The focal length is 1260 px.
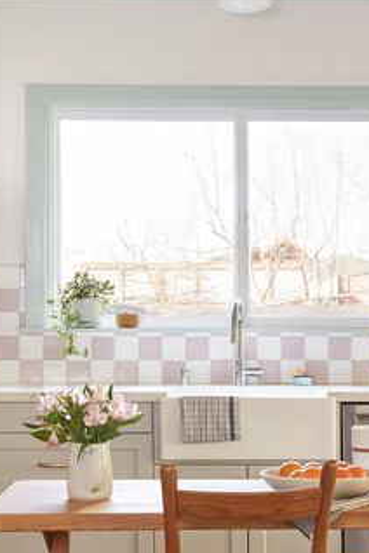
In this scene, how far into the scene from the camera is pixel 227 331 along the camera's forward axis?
559 cm

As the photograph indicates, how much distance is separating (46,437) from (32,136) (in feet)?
8.47

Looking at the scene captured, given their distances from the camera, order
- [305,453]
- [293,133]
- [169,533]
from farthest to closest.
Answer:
[293,133] → [305,453] → [169,533]

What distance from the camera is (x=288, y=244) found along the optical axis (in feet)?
18.7

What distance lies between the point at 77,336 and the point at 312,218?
119 centimetres

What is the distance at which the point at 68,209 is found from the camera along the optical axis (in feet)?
18.7

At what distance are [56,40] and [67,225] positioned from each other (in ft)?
2.69

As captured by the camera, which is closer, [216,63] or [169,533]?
[169,533]

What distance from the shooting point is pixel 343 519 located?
9.59 ft

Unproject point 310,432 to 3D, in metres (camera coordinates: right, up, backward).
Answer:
(0.49, -0.60, -4.85)

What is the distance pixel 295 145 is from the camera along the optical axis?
571cm

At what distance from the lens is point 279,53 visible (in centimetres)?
563

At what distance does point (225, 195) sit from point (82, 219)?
2.16 ft

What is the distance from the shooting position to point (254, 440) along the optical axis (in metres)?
4.87

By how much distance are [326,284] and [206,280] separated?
54 centimetres

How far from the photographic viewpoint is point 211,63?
562cm

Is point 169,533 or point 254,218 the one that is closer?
point 169,533

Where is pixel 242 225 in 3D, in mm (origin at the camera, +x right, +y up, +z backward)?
(262, 231, -5665)

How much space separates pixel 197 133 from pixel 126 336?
984mm

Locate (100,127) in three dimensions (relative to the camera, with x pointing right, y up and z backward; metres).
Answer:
(-0.38, 0.67, -5.71)

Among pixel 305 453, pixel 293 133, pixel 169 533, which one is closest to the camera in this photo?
pixel 169 533

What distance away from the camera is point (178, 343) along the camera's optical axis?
219 inches
